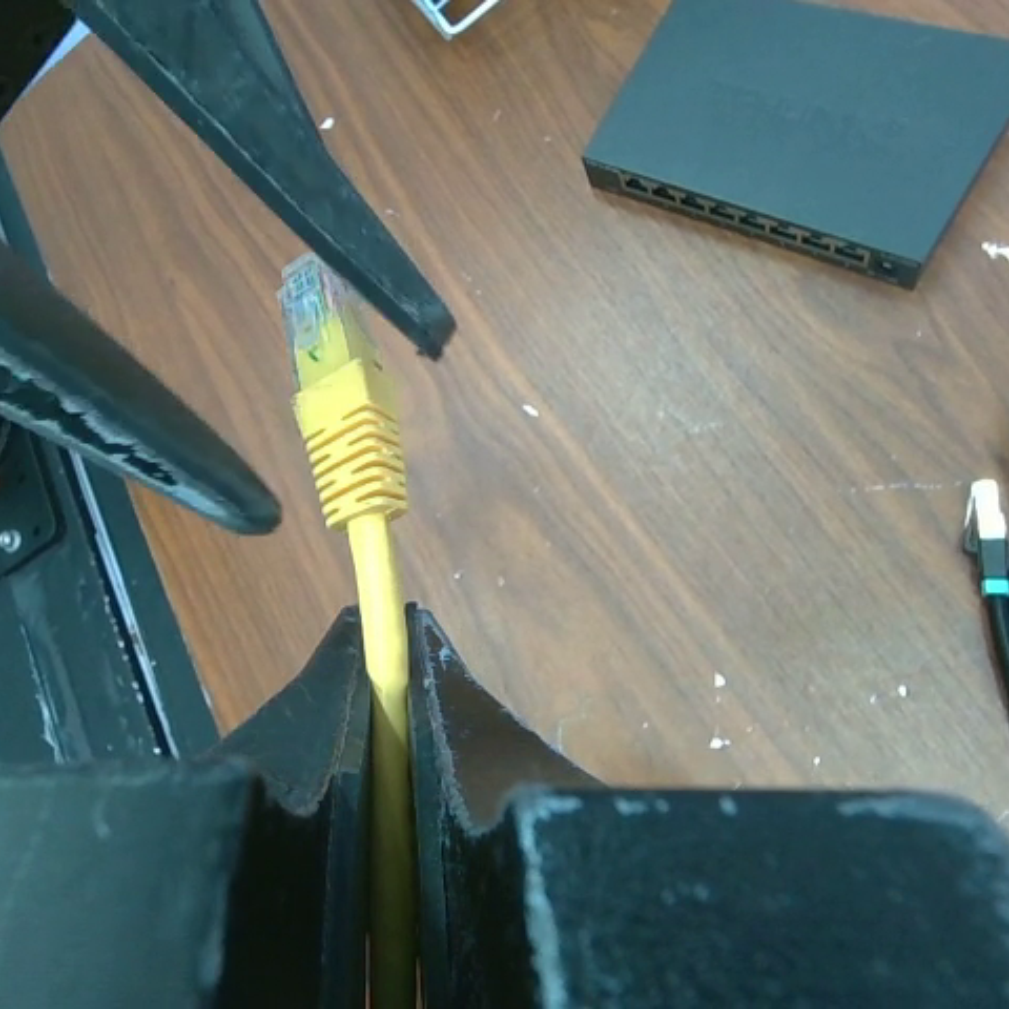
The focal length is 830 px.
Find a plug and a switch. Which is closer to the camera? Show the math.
Plug: pixel (333, 400), depth ≈ 11.8 cm
Switch: pixel (814, 106), depth ≈ 35.9 cm
Comparison: 11.8 < 35.9
Answer: plug
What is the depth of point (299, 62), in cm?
52.0
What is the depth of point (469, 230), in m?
0.44
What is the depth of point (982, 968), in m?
0.03
